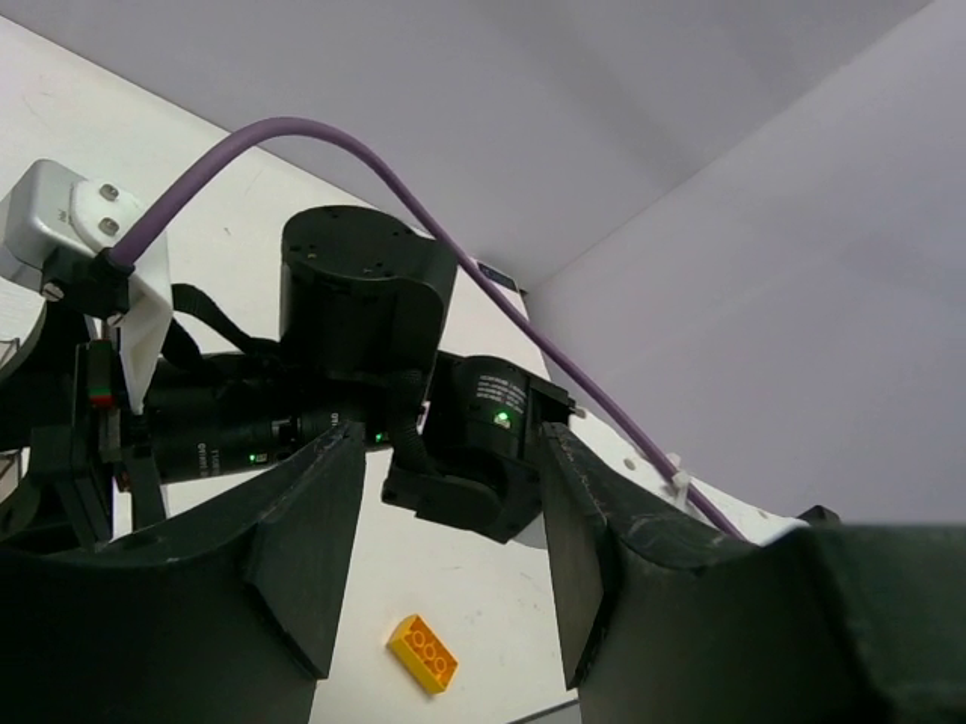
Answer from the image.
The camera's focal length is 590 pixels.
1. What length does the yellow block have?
I'd guess 69 mm.
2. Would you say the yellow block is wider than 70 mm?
No
